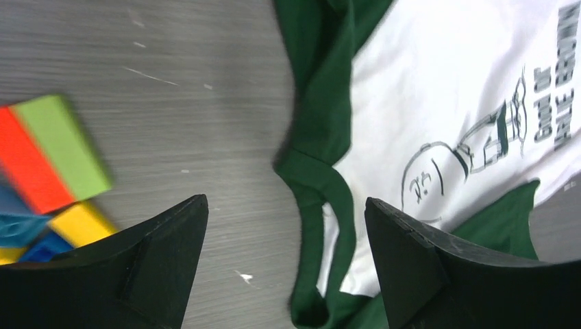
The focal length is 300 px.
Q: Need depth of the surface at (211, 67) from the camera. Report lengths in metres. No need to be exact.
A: 0.23 m
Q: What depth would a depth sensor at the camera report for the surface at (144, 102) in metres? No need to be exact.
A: 0.23 m
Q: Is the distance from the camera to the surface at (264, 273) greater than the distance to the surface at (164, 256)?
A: yes
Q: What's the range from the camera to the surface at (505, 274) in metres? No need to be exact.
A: 0.05 m
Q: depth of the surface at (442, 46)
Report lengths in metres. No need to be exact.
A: 0.30 m
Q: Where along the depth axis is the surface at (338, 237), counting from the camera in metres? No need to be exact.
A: 0.31 m
